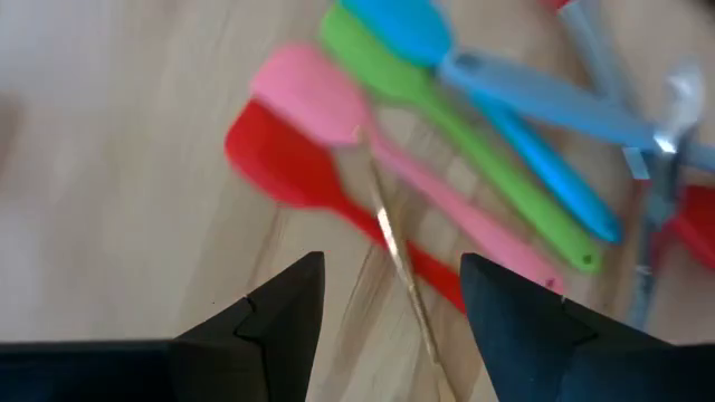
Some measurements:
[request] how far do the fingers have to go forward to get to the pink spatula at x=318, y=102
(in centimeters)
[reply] 9.9 centimeters
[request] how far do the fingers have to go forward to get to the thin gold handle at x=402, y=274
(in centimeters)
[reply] 8.1 centimeters
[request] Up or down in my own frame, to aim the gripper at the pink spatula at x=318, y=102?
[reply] up
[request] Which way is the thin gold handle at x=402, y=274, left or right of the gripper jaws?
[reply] right
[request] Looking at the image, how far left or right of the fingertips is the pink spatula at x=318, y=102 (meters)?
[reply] left: 0.032 meters
